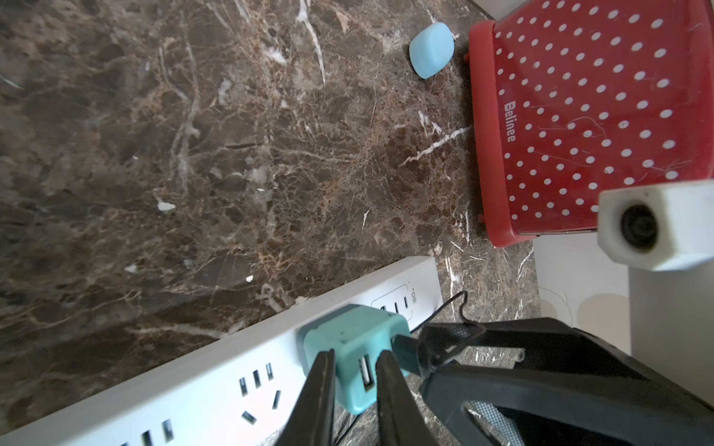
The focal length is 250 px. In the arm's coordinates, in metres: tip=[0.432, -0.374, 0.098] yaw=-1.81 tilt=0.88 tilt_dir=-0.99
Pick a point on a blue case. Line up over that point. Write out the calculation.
Blue case: pixel (431, 50)
Spot straight below the gripper: (342, 357)
Error right in the image ≈ 0.142 m
Error up in the image ≈ 0.230 m
Image right, in the arm's axes = (cos(yaw), sin(yaw)) = (cos(-1.81), sin(-1.81)) = (-0.237, -0.972)
Image up, in the arm's axes = (-sin(yaw), cos(yaw)) = (0.972, -0.237)
Move = error right × image right + error up × image up = 0.142 × (-0.237, -0.972) + 0.230 × (0.972, -0.237) = (0.190, -0.193) m
Goal = tip + move = (0.432, -0.374) + (0.190, -0.193) = (0.622, -0.567) m
Distance to move = √(0.190² + (-0.193)²) = 0.271 m
Lined up before moving (within 0.02 m)? 0.271 ≥ 0.02, so no
